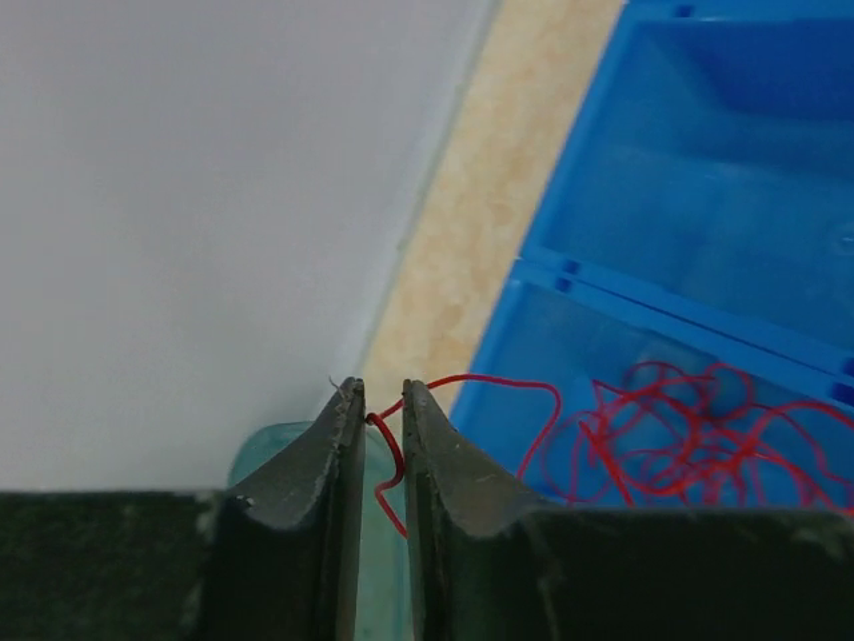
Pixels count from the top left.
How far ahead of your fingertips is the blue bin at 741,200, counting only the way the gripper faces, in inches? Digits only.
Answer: 8.2
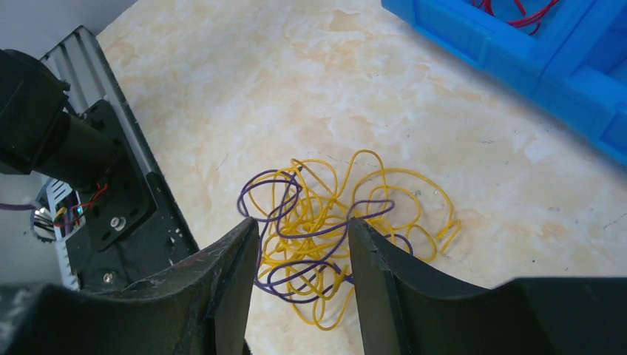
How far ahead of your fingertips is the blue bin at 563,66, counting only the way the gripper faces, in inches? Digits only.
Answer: 3.1
